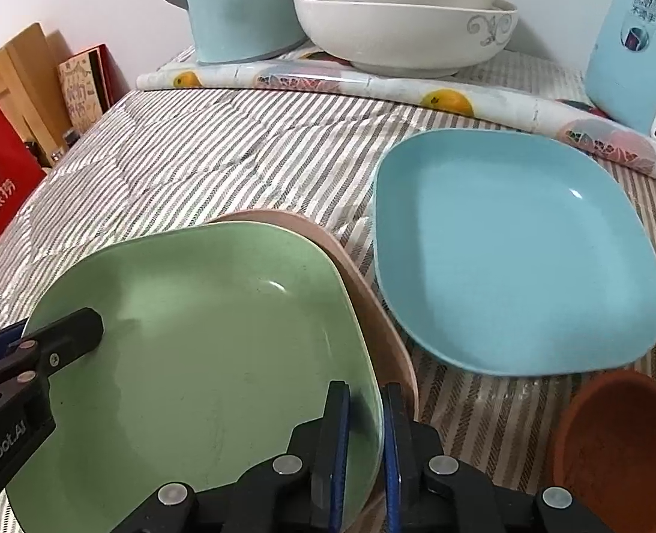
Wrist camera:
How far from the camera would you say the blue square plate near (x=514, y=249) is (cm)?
That's 16.8 cm.
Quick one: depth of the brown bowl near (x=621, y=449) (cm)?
It's about 9.9 cm away.
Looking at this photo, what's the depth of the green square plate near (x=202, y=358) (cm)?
About 15.0 cm.
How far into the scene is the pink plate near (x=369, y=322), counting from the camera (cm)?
Close to 13.4 cm.
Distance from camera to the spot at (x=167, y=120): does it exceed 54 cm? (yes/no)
no
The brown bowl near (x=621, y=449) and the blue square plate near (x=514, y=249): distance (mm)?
~109 mm
